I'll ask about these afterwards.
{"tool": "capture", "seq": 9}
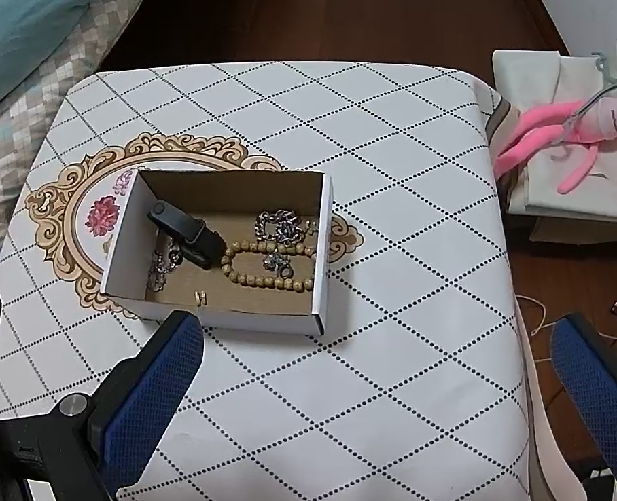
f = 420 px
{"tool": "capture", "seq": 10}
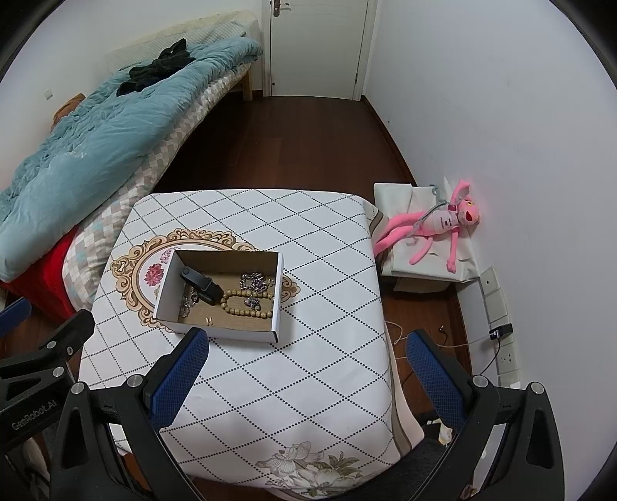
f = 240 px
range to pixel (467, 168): 67.8 centimeters
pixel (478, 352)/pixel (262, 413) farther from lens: pixel (478, 352)
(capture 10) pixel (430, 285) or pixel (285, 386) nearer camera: pixel (285, 386)
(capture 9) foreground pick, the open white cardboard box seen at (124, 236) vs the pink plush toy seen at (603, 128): the open white cardboard box
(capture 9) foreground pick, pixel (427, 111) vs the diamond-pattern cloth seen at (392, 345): the diamond-pattern cloth seen at (392, 345)
